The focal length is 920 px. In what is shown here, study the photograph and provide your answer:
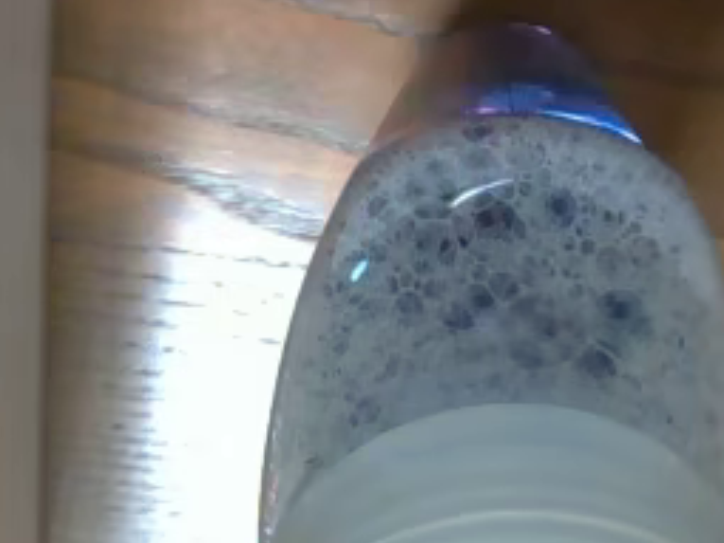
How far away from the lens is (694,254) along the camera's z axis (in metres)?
0.089

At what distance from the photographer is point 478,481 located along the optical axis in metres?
0.070

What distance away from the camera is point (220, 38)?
182 mm

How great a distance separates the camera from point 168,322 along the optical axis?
20.6 cm

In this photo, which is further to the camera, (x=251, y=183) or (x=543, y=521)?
(x=251, y=183)

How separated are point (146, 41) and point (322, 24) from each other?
34mm

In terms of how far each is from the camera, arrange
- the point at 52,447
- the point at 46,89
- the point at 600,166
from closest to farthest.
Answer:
1. the point at 600,166
2. the point at 46,89
3. the point at 52,447

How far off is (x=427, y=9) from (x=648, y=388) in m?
0.113

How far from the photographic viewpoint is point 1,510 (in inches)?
8.04

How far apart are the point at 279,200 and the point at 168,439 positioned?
6.4 centimetres

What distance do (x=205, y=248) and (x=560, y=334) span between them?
0.425 ft

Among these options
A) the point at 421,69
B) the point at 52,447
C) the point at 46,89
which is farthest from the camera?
the point at 52,447

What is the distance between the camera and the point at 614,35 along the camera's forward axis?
17.1 cm

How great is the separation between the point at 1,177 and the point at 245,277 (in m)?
0.050

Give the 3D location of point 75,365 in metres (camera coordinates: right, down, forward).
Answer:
(-0.062, 0.021, 0.213)

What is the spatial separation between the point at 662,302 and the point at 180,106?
0.417ft

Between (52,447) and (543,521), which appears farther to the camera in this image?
(52,447)

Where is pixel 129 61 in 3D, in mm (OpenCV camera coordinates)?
(-44, -40, 187)

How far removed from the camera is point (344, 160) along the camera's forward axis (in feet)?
0.616

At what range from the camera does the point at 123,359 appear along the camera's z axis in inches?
8.32

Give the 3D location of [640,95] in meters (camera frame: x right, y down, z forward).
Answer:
(0.054, -0.034, 0.175)

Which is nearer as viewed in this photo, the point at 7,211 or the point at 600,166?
the point at 600,166

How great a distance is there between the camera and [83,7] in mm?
184
